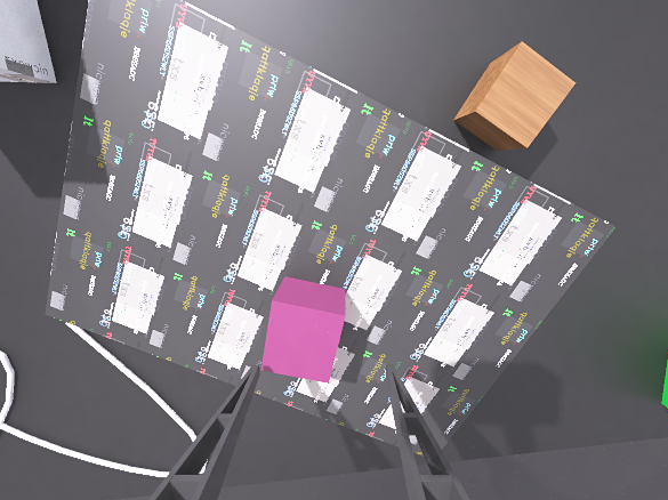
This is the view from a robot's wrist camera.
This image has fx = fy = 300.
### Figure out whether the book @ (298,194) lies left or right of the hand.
Left

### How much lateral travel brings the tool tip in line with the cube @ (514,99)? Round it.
Right 7 centimeters

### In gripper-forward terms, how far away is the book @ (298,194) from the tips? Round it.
4 centimeters

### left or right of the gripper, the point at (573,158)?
Right

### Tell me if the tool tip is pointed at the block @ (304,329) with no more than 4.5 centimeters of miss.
Yes

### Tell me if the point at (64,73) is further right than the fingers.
No

